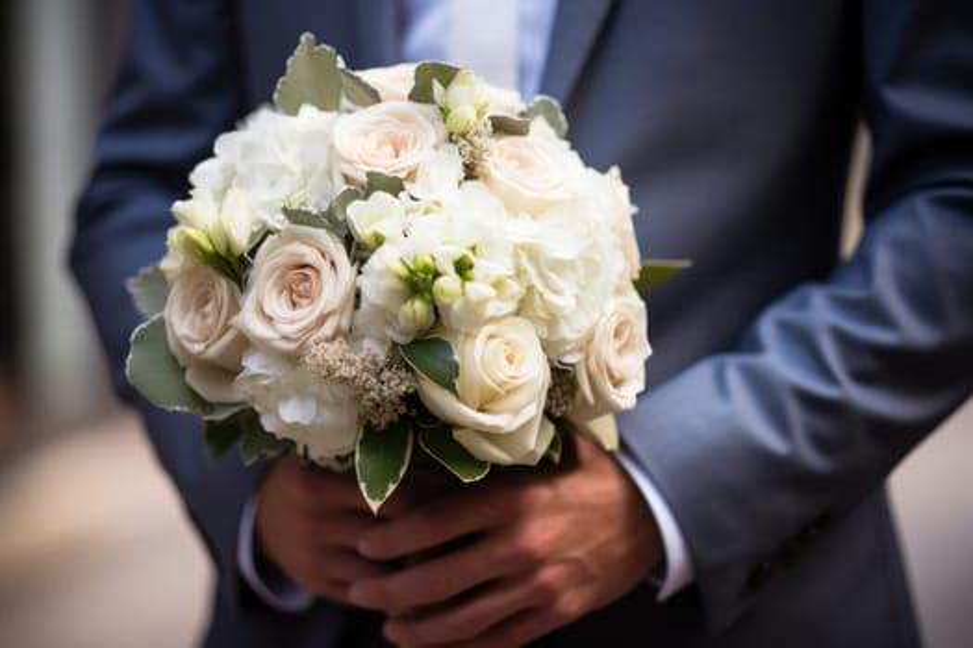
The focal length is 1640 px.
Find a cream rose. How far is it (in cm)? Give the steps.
Location: (497, 393)
Edge pixels: (490, 324), (503, 463)
Span in pixels = √((503 − 490)² + (463 − 324)²) = 140 px
Actual span ≈ 6.0 cm
Depth = focal length × actual span / span in pixels = 1640 × 6.0 / 140 = 70.3 cm
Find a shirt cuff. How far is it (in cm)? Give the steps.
Location: (666, 530)
Edge pixels: (621, 450), (682, 587)
Span in pixels = √((682 − 621)² + (587 − 450)²) = 150 px
Actual span ≈ 7.8 cm
Depth = focal length × actual span / span in pixels = 1640 × 7.8 / 150 = 85.3 cm
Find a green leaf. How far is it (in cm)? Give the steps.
Location: (160, 371)
Edge pixels: (136, 330), (201, 415)
Span in pixels = √((201 − 136)² + (415 − 330)²) = 107 px
Actual span ≈ 5.0 cm
Depth = focal length × actual span / span in pixels = 1640 × 5.0 / 107 = 76.6 cm
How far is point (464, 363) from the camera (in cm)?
70.8
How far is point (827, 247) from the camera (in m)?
0.98
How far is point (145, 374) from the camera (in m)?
0.76
